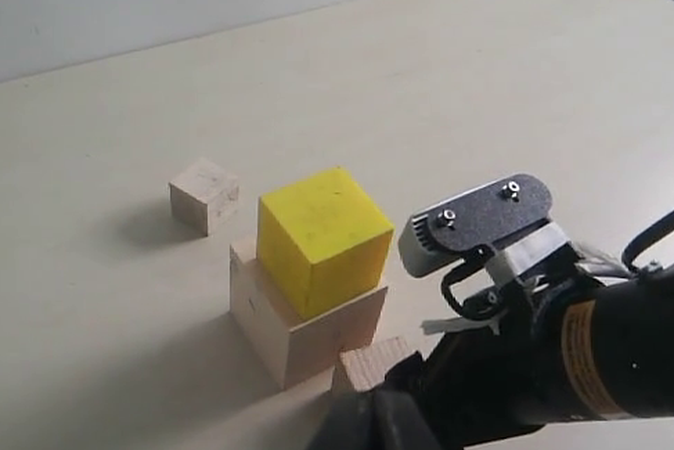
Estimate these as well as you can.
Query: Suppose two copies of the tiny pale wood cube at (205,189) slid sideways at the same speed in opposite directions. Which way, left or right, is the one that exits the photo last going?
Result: right
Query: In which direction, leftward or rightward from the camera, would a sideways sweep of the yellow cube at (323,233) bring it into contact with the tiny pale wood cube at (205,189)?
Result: leftward
